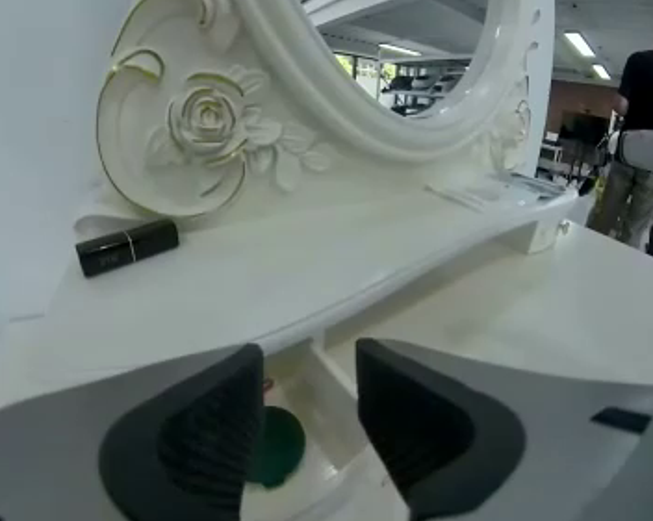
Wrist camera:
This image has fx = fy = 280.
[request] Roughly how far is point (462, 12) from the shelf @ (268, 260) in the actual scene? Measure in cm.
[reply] Estimated: 448.0 cm.
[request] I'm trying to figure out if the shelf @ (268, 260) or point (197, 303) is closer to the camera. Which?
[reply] That would be point (197, 303).
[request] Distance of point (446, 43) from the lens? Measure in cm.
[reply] 357.4 cm.
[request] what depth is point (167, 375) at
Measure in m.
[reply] The camera is 0.074 m from point (167, 375).
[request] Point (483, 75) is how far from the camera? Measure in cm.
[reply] It's about 34.2 cm away.
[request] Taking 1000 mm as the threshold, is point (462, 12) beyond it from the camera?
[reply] yes
